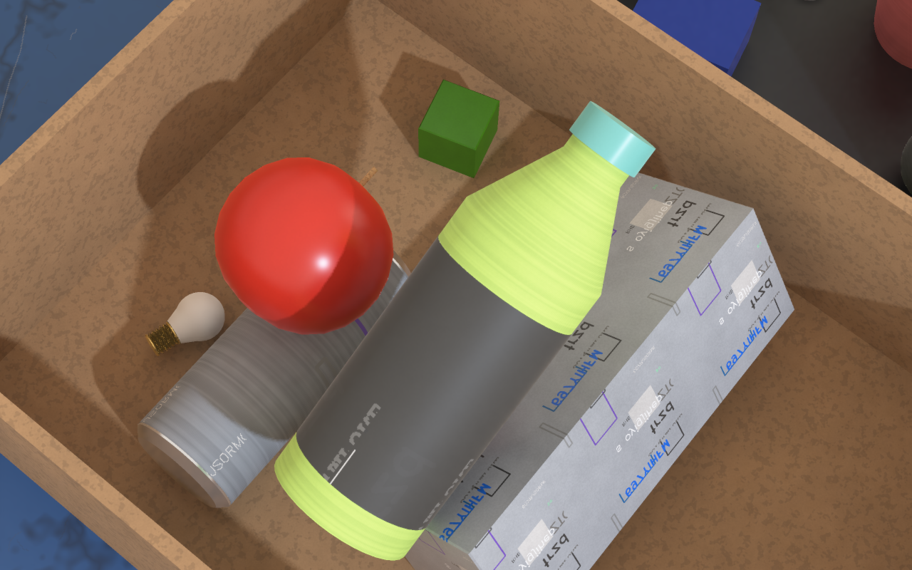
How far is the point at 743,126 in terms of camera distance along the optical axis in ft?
2.292

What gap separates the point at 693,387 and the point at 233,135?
0.869 ft

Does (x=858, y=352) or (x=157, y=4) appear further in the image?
(x=157, y=4)

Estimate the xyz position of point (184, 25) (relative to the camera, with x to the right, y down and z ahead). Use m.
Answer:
(-0.117, -0.112, 0.707)

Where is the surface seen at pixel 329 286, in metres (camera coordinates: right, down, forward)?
(-0.050, 0.001, 0.654)

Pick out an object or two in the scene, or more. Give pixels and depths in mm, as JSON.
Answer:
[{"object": "can", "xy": [249, 399], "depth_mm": 698}, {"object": "bulb", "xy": [189, 323], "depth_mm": 746}]

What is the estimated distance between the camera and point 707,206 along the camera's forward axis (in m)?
0.702

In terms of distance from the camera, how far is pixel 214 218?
789 mm

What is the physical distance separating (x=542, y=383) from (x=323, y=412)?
0.101m

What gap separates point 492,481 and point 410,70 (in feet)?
0.848

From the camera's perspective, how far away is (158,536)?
1.988 feet

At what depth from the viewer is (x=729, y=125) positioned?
0.706 m

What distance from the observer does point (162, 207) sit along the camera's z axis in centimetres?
79.1

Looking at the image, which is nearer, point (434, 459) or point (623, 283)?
point (434, 459)

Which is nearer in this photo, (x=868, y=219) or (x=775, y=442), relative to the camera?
(x=868, y=219)

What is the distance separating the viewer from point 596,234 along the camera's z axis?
598mm

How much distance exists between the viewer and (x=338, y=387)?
619 mm

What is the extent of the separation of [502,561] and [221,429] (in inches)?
5.32
